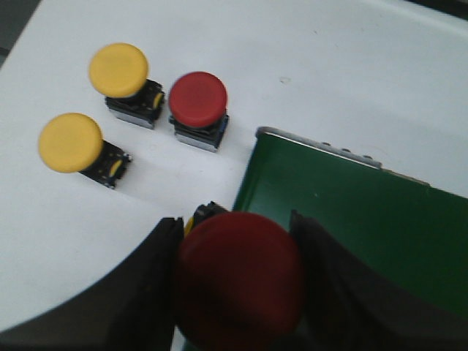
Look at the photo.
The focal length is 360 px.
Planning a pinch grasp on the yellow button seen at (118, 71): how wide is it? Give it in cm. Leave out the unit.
3.8
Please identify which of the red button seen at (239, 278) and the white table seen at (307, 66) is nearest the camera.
red button
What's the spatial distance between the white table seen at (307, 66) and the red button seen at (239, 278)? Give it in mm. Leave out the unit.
256
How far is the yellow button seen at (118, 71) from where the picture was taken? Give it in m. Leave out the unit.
0.233
